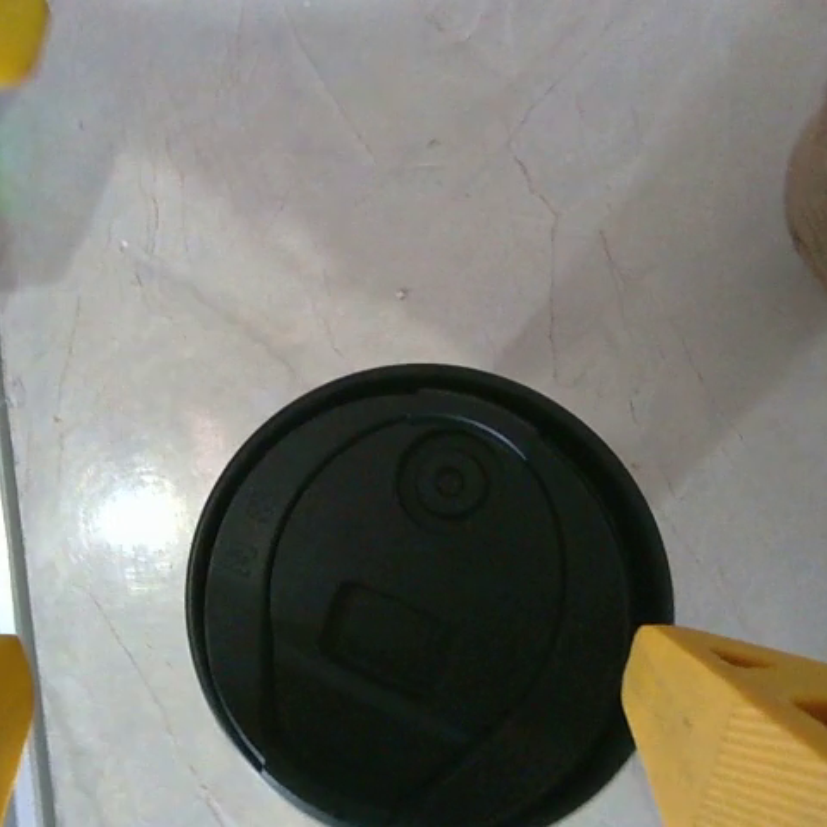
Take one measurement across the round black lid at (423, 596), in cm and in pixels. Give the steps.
Actual span: about 8.6 cm
Endpoints: (186, 596), (671, 596)
Apparent span = 671 - 186 = 485 px
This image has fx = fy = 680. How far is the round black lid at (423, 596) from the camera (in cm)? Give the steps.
Depth = focal length * actual span / apparent span = 680 * 8.6 / 485 = 12.1 cm
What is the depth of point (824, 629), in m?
0.199
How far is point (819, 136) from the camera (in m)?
0.156
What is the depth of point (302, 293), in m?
0.263
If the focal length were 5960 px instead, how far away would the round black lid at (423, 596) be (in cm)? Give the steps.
Depth = focal length * actual span / apparent span = 5960 * 8.6 / 485 = 105.7 cm
